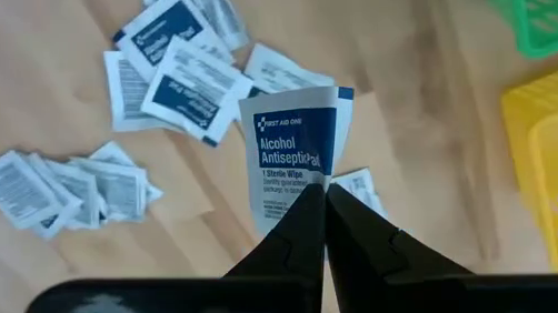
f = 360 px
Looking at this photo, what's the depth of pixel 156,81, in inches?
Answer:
It's 8.4 in away.
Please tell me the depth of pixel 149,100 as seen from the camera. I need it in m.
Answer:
Depth: 0.218 m.
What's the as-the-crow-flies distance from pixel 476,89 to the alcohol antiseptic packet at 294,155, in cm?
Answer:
approx 15.7 cm
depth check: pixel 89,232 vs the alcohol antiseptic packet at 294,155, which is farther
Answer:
Pixel 89,232 is farther.
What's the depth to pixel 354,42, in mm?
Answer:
It's about 204 mm away.
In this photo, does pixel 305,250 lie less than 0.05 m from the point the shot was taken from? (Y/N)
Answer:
N
